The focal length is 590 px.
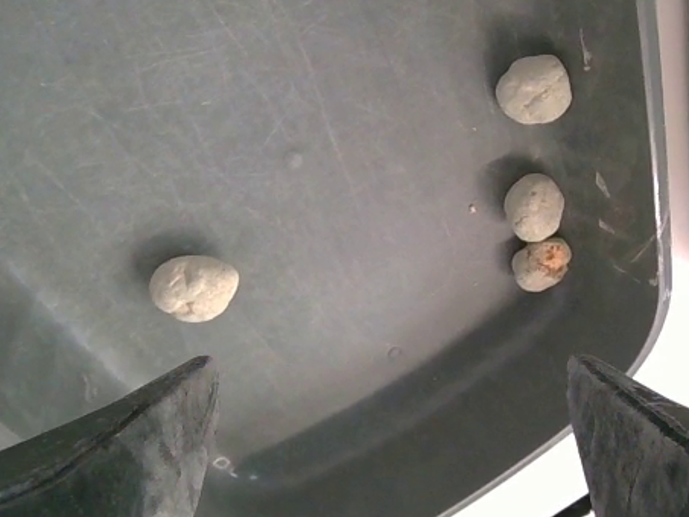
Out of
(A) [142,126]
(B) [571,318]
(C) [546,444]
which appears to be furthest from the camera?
(B) [571,318]

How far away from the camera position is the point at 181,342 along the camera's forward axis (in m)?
0.264

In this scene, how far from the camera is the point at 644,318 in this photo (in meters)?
0.278

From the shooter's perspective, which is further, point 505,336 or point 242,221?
point 505,336

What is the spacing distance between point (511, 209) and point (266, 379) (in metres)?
0.142

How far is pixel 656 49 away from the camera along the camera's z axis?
0.206m

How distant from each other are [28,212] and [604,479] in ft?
0.678

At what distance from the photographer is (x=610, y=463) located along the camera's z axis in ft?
0.371

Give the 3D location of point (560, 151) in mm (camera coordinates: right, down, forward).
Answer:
(102, -51, 274)

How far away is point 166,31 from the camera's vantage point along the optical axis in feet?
0.693

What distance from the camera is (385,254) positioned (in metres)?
0.278

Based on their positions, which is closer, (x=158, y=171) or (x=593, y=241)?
(x=158, y=171)

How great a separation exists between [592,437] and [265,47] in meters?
0.173

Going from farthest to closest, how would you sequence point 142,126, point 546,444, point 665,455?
point 546,444 → point 142,126 → point 665,455

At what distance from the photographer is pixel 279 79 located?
22.9 centimetres

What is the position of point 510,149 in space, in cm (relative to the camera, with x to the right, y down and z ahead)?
(7.8, -5.1, 27.6)

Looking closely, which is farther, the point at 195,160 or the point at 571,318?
the point at 571,318

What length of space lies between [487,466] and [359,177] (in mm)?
159

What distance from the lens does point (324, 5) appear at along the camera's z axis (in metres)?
0.223

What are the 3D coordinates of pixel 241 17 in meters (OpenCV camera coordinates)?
(-0.036, -0.084, 0.216)

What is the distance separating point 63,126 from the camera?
0.701ft

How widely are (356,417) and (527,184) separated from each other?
0.491 ft

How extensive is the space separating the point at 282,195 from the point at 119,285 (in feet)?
0.242
